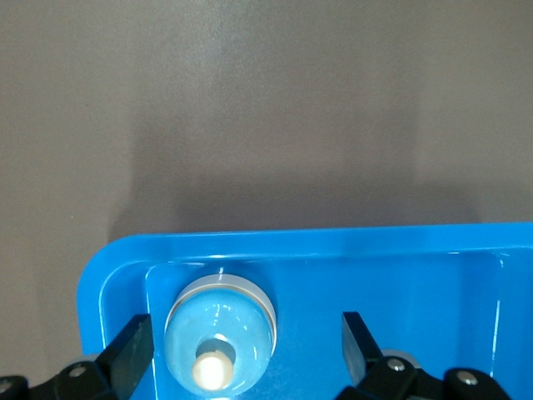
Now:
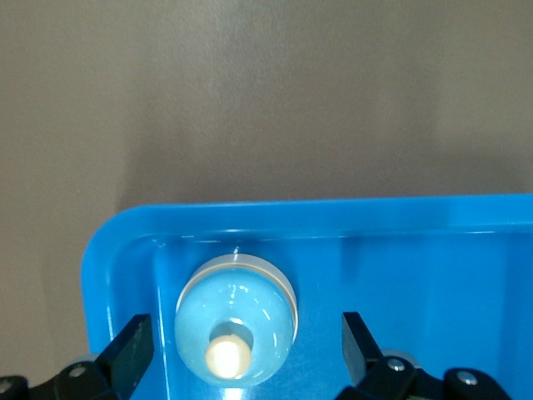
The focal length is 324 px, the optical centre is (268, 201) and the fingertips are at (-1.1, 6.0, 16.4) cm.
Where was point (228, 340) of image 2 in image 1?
[213, 356]
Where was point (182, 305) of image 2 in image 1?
[171, 322]
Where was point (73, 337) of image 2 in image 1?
[67, 353]
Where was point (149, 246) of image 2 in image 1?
[140, 268]
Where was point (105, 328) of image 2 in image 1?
[99, 342]
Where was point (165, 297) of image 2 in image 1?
[154, 313]
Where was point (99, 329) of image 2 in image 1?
[93, 345]
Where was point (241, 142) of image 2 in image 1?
[225, 173]
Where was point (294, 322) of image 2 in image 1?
[273, 336]
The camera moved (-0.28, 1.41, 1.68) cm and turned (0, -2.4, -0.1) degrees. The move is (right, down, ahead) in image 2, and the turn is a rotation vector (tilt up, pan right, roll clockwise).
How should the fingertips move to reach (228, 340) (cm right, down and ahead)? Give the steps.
In image 1: (213, 356)
Lens distortion: small
Without the rotation = (213, 356) rotated by (0, 2.4, 0.1) degrees = (227, 355)
Disparity in y = 355 − 340 = 15 px
Pixels from centre = 355 − 201 = 154 px
Depth = (focal length × move down − pixels from centre × move ahead) ÷ disparity = (324 × 1.41 − 154 × 1.68) ÷ 15 = (456.84 − 258.72) ÷ 15 = 198.12 ÷ 15 = 13.2 cm
Right of the camera = (x − centre x) × depth ÷ focal length = (228 − 268) × 13.2 ÷ 324 = -1.6 cm
Down from the camera = (y − centre y) × depth ÷ focal length = (340 − 201) × 13.2 ÷ 324 = 5.7 cm
Offset = (right, down, depth) − fingertips = (-1.6, 5.7, 13.2) − (-1.1, 6.0, 16.4) = (-0.5, -0.3, -3.2) cm
Would closing now pinch that exact spot? maybe
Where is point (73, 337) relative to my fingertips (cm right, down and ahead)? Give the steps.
In image 1: (67, 353)
Lens distortion: small
Without the rotation = (67, 353) rotated by (0, 2.4, 0.1) degrees = (85, 349)
Disparity in x = 85 − 73 = 12 px
Pixels from centre = 85 − 268 = -183 px
Depth = (focal length × move right − pixels from centre × move ahead) ÷ disparity = (324 × (-0.28) − (-183) × 1.68) ÷ 12 = (-90.72 − (-307.44)) ÷ 12 = 216.72 ÷ 12 = 18.1 cm
Right of the camera ≈ -11.1 cm
Down from the camera ≈ 7.7 cm
Offset = (right, down, depth) − fingertips = (-11.1, 7.7, 18.1) − (-1.1, 6.0, 16.4) = (-10.0, 1.7, 1.7) cm
Would closing now pinch that exact spot? no
